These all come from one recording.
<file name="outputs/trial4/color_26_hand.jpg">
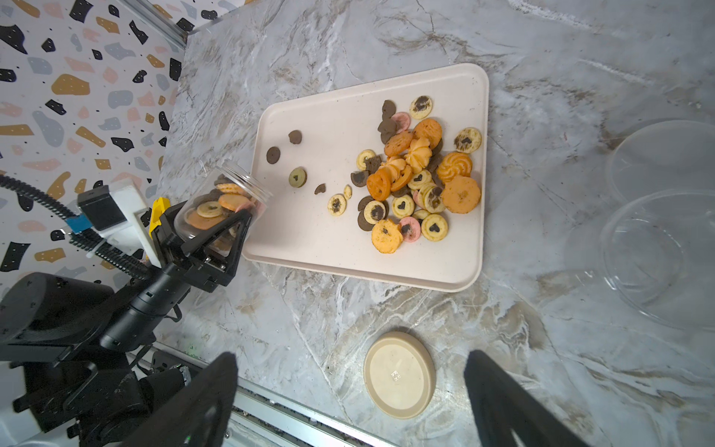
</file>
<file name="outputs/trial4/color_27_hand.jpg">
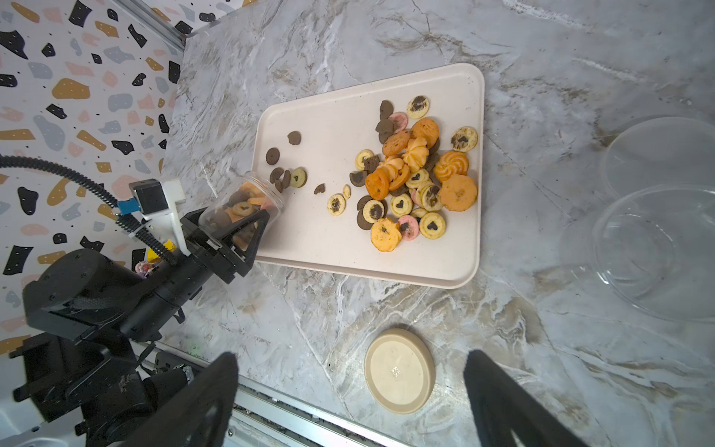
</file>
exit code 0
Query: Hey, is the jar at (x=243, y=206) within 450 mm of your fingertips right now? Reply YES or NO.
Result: YES.
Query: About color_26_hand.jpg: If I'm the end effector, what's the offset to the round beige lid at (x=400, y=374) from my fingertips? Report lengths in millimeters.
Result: Right: 53 mm; down: 183 mm; forward: 120 mm.
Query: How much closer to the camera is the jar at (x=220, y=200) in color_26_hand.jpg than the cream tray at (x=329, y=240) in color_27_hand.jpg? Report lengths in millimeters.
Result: 68 mm.
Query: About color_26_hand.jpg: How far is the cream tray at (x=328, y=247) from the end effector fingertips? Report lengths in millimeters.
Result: 278 mm.
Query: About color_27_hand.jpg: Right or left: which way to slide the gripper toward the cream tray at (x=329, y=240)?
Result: Left.
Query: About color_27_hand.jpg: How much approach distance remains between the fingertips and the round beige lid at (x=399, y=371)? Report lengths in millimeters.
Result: 124 mm.
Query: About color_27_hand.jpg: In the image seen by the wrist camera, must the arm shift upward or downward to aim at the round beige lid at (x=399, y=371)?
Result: Down.
